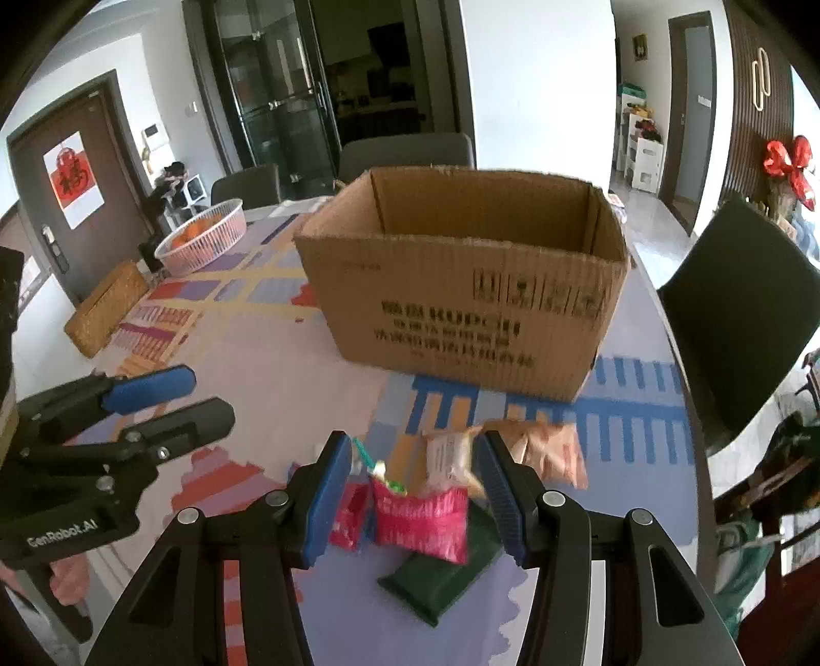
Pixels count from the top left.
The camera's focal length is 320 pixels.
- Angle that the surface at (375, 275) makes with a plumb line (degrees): 2
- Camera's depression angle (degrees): 45
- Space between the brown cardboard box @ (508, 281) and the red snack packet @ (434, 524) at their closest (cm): 10.2
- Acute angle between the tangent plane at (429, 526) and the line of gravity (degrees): 53
